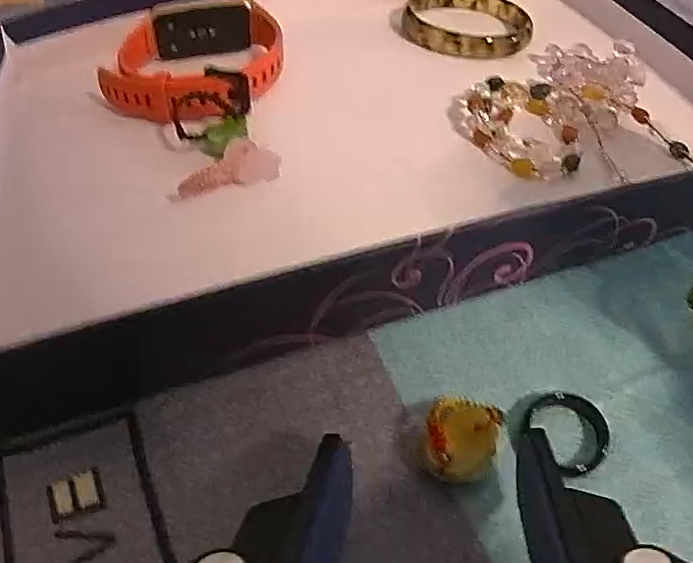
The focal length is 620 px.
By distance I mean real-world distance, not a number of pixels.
distance from pixel (20, 284) to pixel (362, 203) is roughly 11 cm
The z-distance from the camera to pixel (55, 171) is 20 cm.
From where the picture was taken, pixel (333, 278) is about 14 cm away.
Between pixel (469, 62) and pixel (582, 413), the nearer to the camera turns out to be pixel (582, 413).
The camera sees pixel (362, 203) at a depth of 19 cm.
